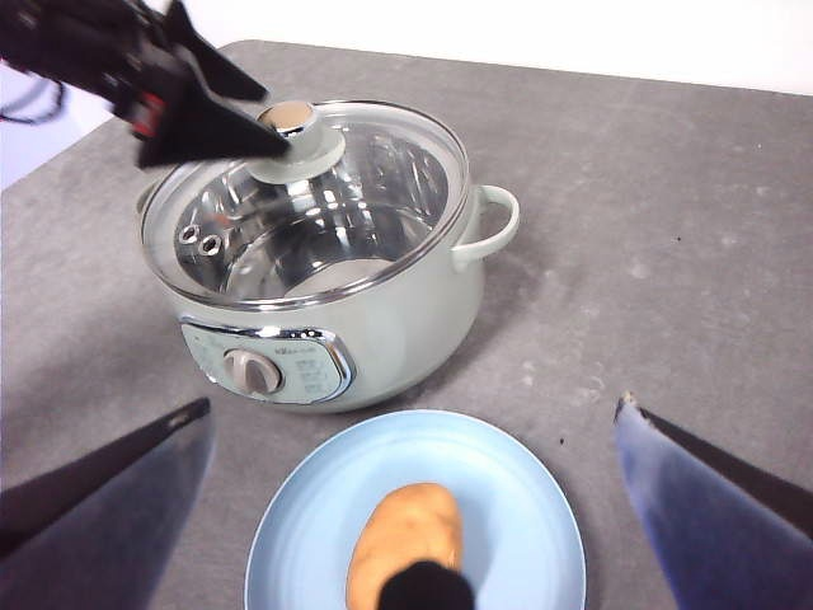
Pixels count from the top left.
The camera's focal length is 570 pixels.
In the image, to move the knob seen at (x=252, y=371) to the plate seen at (x=524, y=555), is the direction down or up?
Down.
Across the image, toward the plate seen at (x=524, y=555), which way does the knob seen at (x=252, y=371) need to go? Left or right?
Right.
Going by the image alone, is the plate seen at (x=524, y=555) on the right or the left of the lid seen at (x=311, y=225)?
Right.
Would the gripper's fingertips be short of the plate seen at (x=524, y=555) after a 10 inches push forward? Answer yes or no.
No.
i'm wondering: would 5 inches forward leave the fingertips short of the knob seen at (x=252, y=371)? Answer yes or no.
Yes.
